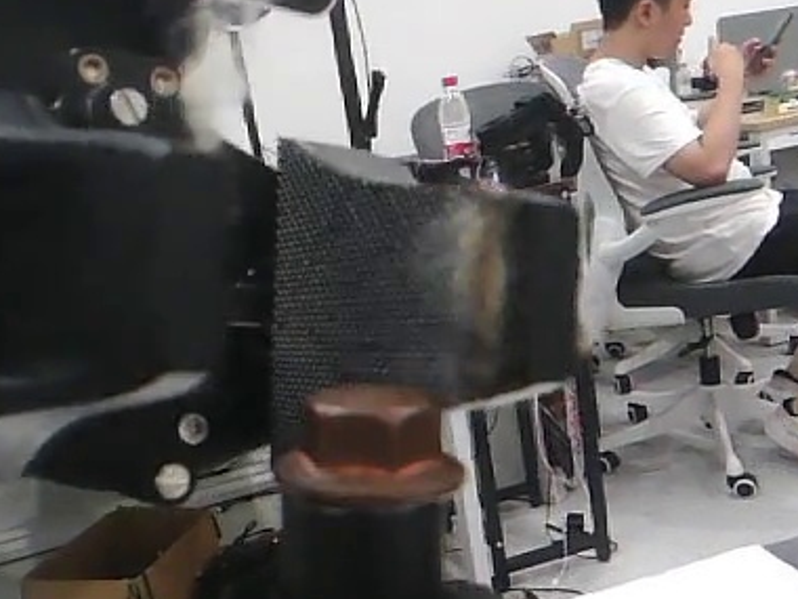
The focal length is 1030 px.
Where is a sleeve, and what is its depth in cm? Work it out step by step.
Position in the image: (643, 122)
Opposite edges: (614, 95), (673, 155)
Apparent span = sqrt((673 - 614)^2 + (155 - 95)^2) = 84 px
Real span ≈ 18.4 cm
Depth = focal length * real span / apparent span = 1030 * 18.4 / 84 = 225.6 cm
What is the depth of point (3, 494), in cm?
299.7
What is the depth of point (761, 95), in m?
3.304
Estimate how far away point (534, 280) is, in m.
0.123
